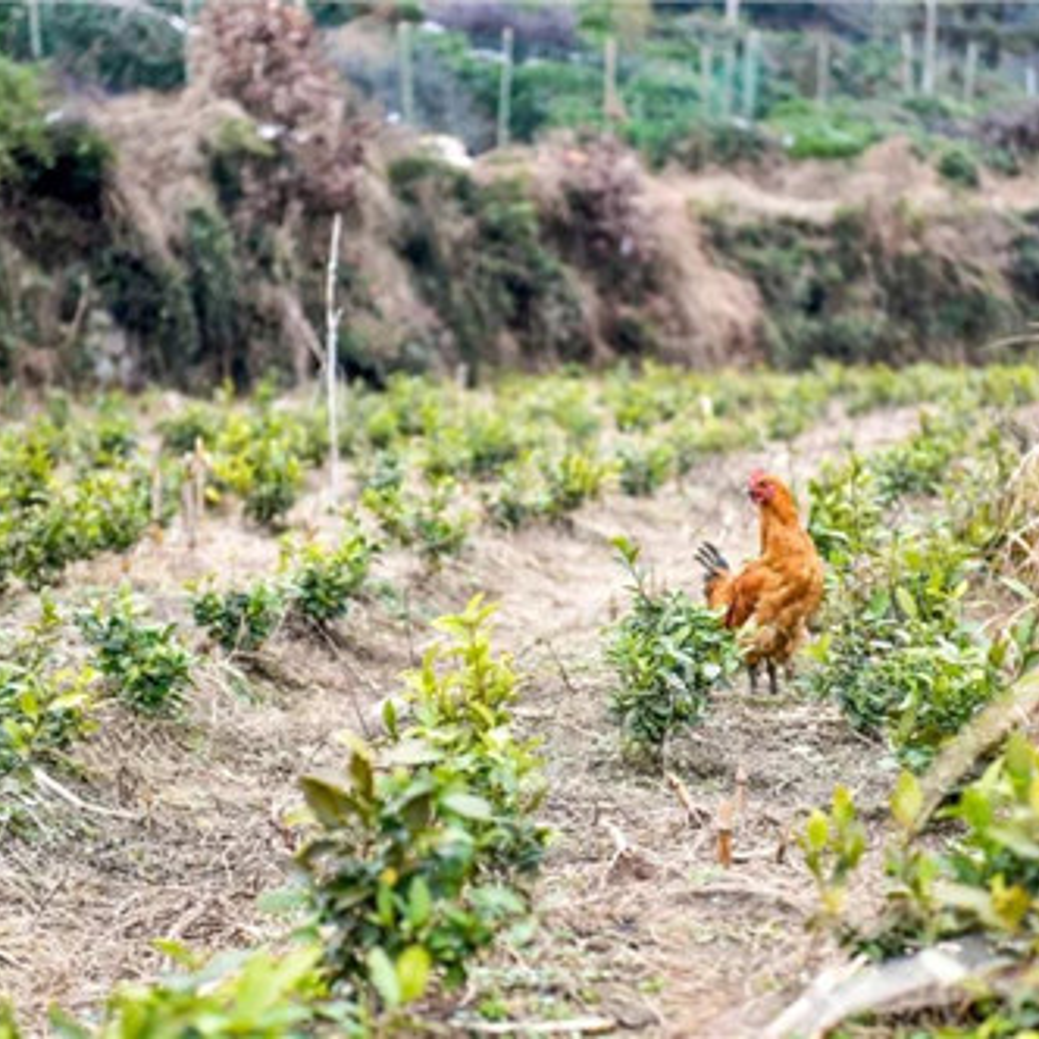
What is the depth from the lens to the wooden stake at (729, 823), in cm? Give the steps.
Opposite edges: (738, 766), (719, 864)
True span across the line of sight ≈ 18.1 cm
Apparent span = √((738 − 719)² + (864 − 766)²) = 100 px
Focal length ≈ 1640 px
Depth = focal length × true span / apparent span = 1640 × 18.1 / 100 = 296.8 cm
